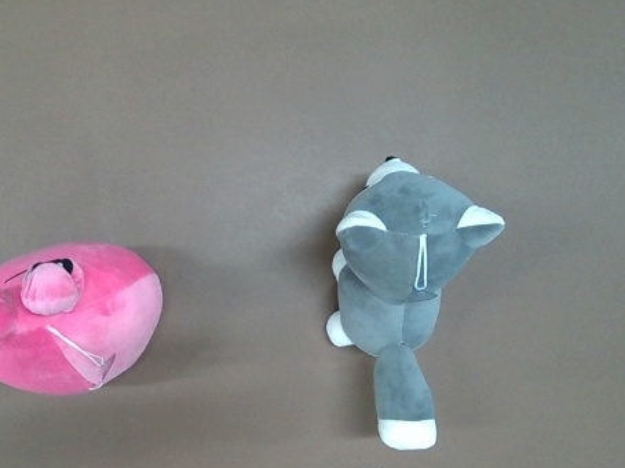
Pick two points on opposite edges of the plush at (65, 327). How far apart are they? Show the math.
Physical size ≈ 13.6 cm
Edge pixels: (39, 250), (86, 389)
Size in the image = √((86 - 39)² + (389 - 250)²) = 147 px
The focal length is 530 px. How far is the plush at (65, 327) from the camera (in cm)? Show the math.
Depth = focal length · physical size / size in the image = 530 · 13.6 / 147 = 49.0 cm
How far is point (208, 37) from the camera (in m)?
0.582
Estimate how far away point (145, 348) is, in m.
0.603
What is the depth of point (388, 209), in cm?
44.6
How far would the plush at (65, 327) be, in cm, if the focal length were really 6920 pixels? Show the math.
Depth = focal length · physical size / size in the image = 6920 · 13.6 / 147 = 640.2 cm
